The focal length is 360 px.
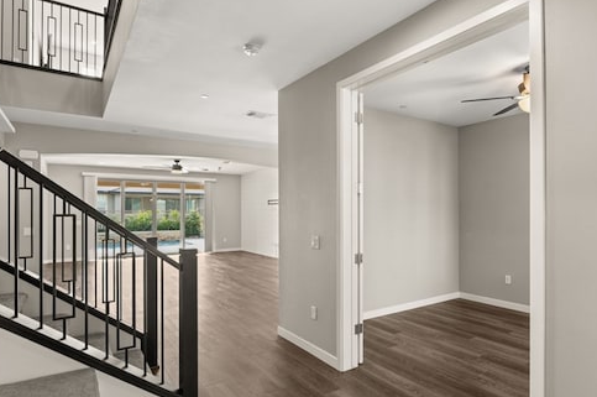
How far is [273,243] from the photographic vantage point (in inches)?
399

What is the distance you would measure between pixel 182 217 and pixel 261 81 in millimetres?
8664

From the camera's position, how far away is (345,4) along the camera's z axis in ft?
7.63

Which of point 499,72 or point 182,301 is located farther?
point 499,72

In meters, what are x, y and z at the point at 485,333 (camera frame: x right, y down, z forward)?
(2.05, 1.48, 3.80)

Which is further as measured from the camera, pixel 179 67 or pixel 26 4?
pixel 26 4

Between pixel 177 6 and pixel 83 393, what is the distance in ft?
7.49

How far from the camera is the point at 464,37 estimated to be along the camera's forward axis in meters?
2.09

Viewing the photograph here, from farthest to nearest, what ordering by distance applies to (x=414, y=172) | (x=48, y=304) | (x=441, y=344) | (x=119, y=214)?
(x=119, y=214) → (x=414, y=172) → (x=441, y=344) → (x=48, y=304)

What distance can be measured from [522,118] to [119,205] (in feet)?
33.9

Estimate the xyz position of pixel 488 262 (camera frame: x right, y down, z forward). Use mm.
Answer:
(2741, 928, 5012)

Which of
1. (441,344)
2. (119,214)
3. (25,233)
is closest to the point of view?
(441,344)

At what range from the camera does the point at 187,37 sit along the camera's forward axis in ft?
9.26

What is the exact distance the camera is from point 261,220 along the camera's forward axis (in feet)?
35.5

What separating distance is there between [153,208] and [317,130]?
9.07 metres

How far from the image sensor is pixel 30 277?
113 inches

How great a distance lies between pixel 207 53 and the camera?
3.11 metres

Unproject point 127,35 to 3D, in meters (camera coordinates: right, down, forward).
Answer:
(-1.29, -1.24, 2.85)

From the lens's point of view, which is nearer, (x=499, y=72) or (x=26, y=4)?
(x=499, y=72)

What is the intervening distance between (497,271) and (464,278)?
1.86 feet

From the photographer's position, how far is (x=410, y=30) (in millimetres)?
2426

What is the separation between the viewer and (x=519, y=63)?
3147mm

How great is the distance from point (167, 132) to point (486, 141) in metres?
5.08
